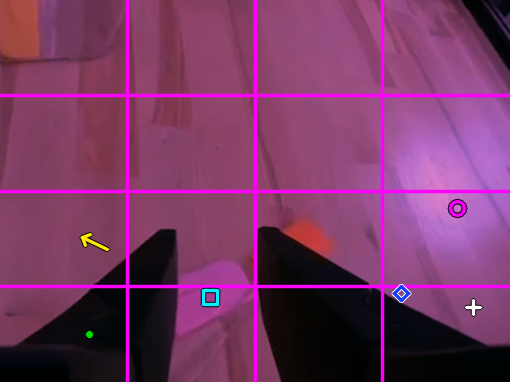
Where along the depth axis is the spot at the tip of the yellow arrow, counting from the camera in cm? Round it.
27 centimeters
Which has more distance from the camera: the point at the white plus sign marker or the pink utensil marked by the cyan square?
The point at the white plus sign marker
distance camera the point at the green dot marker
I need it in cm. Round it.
6 centimeters
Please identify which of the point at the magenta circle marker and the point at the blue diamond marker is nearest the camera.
The point at the blue diamond marker
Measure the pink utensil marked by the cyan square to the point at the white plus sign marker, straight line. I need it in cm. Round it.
20 centimeters
